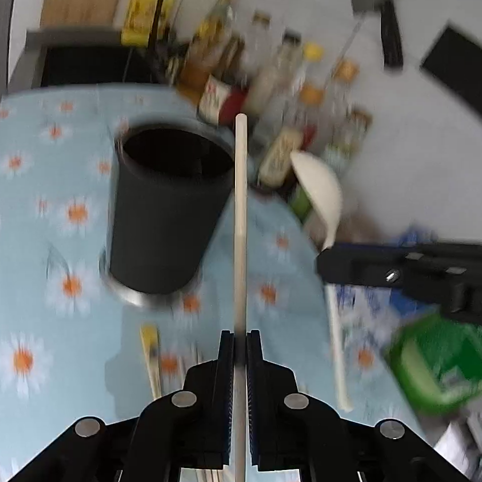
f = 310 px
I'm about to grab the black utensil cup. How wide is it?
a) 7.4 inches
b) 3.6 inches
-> b
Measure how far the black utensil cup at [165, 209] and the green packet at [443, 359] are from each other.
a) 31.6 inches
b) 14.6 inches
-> b
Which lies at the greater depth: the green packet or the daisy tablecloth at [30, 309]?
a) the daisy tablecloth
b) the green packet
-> b
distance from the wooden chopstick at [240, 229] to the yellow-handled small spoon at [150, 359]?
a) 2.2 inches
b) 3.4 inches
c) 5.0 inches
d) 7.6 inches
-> d
